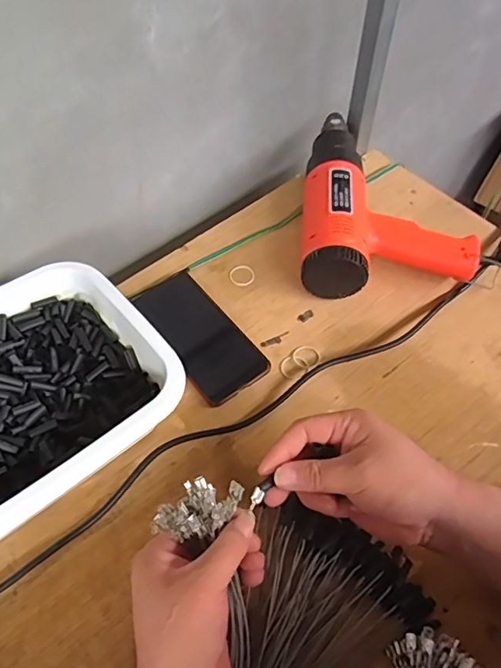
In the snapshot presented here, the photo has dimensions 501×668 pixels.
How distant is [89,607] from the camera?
1.318ft

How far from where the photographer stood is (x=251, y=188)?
0.777 metres

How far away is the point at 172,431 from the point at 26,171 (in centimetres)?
29.6

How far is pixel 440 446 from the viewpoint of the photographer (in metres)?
0.486

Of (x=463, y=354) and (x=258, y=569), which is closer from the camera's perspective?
(x=258, y=569)

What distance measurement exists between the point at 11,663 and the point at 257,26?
2.277ft

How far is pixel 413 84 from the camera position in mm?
950

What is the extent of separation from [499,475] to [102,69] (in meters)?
0.537

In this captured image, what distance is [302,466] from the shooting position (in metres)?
0.374

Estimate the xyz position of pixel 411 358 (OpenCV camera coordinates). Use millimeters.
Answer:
(167, 28, 539)

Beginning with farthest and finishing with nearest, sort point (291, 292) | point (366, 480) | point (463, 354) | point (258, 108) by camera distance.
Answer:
point (258, 108) → point (291, 292) → point (463, 354) → point (366, 480)

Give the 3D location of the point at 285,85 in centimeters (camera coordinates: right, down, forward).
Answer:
(4.4, -32.3, 71.1)

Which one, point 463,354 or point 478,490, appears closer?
point 478,490

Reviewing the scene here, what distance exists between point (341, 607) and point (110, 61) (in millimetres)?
538

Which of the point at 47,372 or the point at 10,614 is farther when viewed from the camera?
the point at 47,372

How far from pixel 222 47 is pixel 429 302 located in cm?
36.7

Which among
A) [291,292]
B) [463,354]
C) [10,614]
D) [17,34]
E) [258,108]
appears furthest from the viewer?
[258,108]

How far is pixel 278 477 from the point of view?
1.225ft

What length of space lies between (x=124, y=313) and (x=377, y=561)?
0.309 m

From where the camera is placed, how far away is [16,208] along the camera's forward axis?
534mm

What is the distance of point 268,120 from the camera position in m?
0.723

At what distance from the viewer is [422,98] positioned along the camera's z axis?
0.983m

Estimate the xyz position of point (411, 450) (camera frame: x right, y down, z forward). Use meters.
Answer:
(0.118, 0.087, 0.374)
